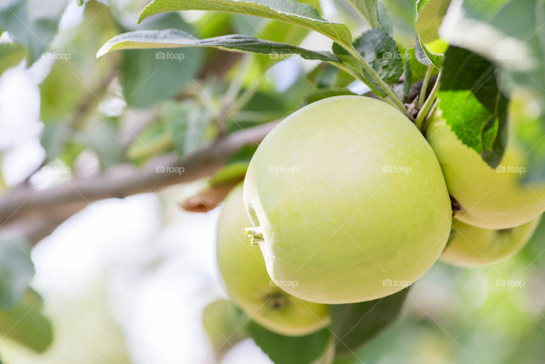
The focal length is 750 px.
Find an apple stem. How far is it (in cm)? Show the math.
Location: (428, 103)
Edge pixels: (417, 127), (440, 71)
Apparent size = √((440 − 417)² + (127 − 71)²) = 61 px
Actual size ≈ 2.2 cm
Distance from the camera = focal length × actual size ÷ apparent size = 750 × 2.2 ÷ 61 = 27.0 cm
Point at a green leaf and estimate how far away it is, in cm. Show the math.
Location: (214, 42)
Edge pixels: (110, 39), (334, 56)
Apparent size = √((334 − 110)² + (56 − 39)²) = 225 px
Actual size ≈ 8.1 cm
Distance from the camera = focal length × actual size ÷ apparent size = 750 × 8.1 ÷ 225 = 27.0 cm
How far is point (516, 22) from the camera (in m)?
0.22
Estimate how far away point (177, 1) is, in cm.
26.3
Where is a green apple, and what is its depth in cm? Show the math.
Location: (346, 201)
Edge pixels: (310, 104), (384, 295)
Apparent size = √((384 − 310)² + (295 − 104)²) = 205 px
Actual size ≈ 7.0 cm
Distance from the camera = focal length × actual size ÷ apparent size = 750 × 7.0 ÷ 205 = 25.6 cm
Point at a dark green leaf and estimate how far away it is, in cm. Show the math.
Location: (473, 103)
Edge pixels: (454, 46), (495, 167)
Apparent size = √((495 − 454)² + (167 − 46)²) = 128 px
Actual size ≈ 4.2 cm
Distance from the camera = focal length × actual size ÷ apparent size = 750 × 4.2 ÷ 128 = 24.6 cm
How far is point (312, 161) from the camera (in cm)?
25.5
